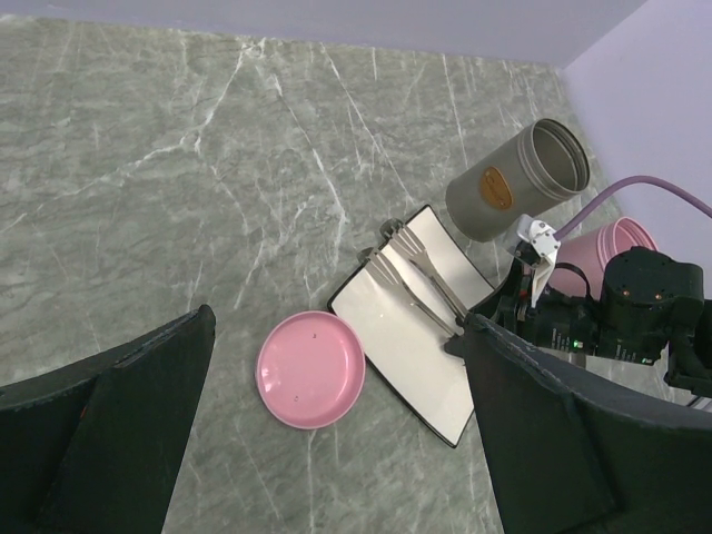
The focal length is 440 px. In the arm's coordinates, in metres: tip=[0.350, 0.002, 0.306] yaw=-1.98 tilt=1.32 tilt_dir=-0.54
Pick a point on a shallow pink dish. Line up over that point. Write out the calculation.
Shallow pink dish: pixel (309, 373)
Where the gripper would land: (202, 402)
Offset right in the image: about 0.099 m
Offset up in the image: about 0.033 m
Image right, in the arm's axes = (cos(yaw), sin(yaw)) = (cos(-1.98), sin(-1.98)) = (-0.398, -0.917)
Image up, in the arm's axes = (-sin(yaw), cos(yaw)) = (0.917, -0.398)
Move = offset right * image right + offset up * image up = 0.099 * (-0.398, -0.917) + 0.033 * (0.917, -0.398) = (-0.009, -0.104) m
Target = tip + move = (0.350, 0.002) + (-0.009, -0.104) = (0.341, -0.102) m
Length of the move = sqrt((-0.009)^2 + (-0.104)^2) = 0.104 m
Lined up to begin with (within 0.02 m)? 0.104 >= 0.02, so no
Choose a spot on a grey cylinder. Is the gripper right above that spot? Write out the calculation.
Grey cylinder: pixel (537, 171)
Where the gripper would land: (202, 402)
Offset right in the image: about 0.312 m
Offset up in the image: about 0.259 m
Image right, in the arm's axes = (cos(yaw), sin(yaw)) = (cos(-1.98), sin(-1.98)) = (-0.398, -0.917)
Image up, in the arm's axes = (-sin(yaw), cos(yaw)) = (0.917, -0.398)
Move = offset right * image right + offset up * image up = 0.312 * (-0.398, -0.917) + 0.259 * (0.917, -0.398) = (0.113, -0.389) m
Target = tip + move = (0.350, 0.002) + (0.113, -0.389) = (0.463, -0.387) m
Length of the move = sqrt(0.113^2 + (-0.389)^2) = 0.405 m
Lined up (within 0.02 m)? 0.405 >= 0.02, so no
